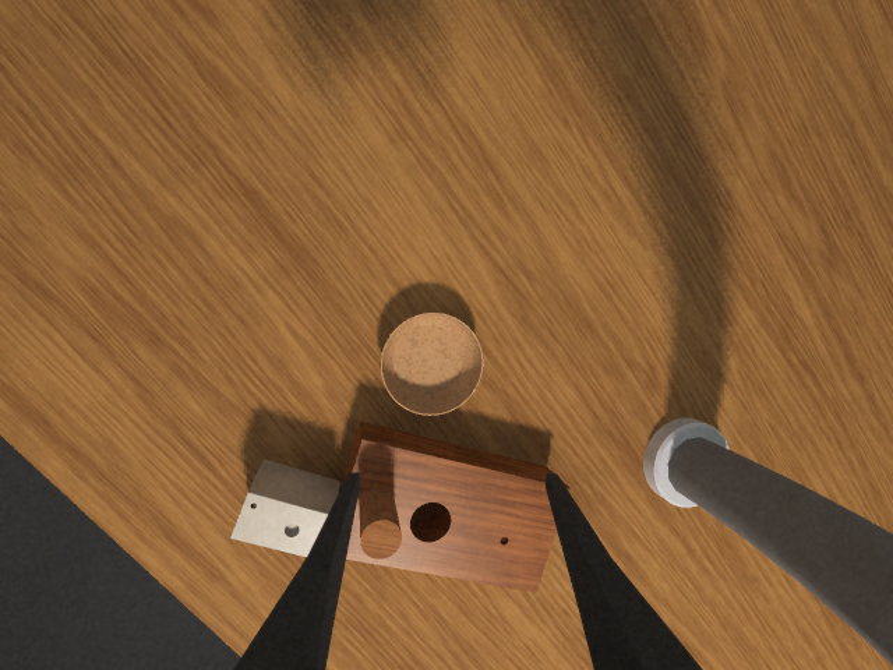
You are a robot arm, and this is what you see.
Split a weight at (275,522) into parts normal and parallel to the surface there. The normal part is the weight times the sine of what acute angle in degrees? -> 90 deg
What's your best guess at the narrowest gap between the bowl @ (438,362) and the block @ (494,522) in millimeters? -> 27 millimeters
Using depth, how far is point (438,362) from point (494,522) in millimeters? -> 147 millimeters
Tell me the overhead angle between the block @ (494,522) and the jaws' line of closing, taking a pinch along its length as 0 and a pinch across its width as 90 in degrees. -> 17 deg
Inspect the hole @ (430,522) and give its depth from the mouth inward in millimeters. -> 38 millimeters
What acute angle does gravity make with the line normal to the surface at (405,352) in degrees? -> 0 deg
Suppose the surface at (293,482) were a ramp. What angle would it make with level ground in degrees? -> 90 deg
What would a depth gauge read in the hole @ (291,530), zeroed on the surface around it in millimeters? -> 6 millimeters
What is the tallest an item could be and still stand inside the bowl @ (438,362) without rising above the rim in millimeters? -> 26 millimeters
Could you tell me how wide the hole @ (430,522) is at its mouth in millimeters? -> 35 millimeters
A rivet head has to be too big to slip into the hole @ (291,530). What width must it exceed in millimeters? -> 11 millimeters
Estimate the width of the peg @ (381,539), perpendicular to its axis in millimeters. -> 29 millimeters
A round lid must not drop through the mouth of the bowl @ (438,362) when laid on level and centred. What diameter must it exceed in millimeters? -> 86 millimeters
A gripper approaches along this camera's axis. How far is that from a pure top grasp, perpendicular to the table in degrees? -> 13 deg
